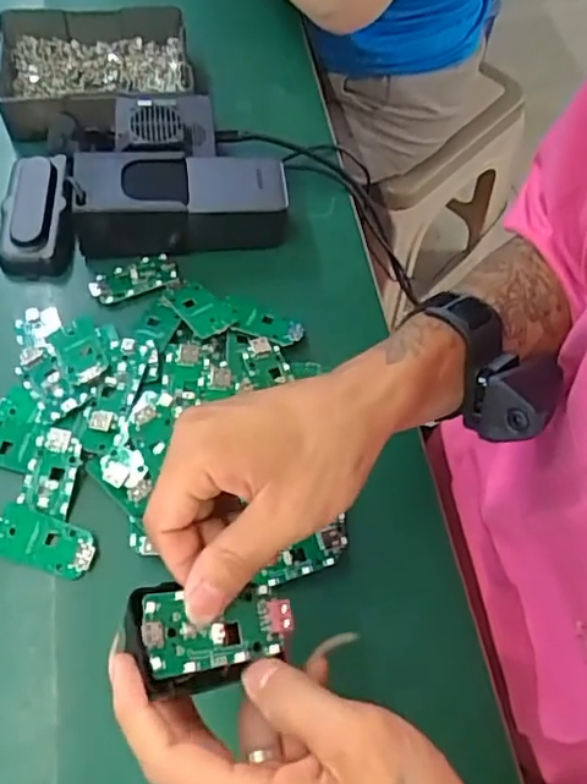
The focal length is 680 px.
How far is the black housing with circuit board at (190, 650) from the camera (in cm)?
28.8
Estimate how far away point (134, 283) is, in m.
0.51
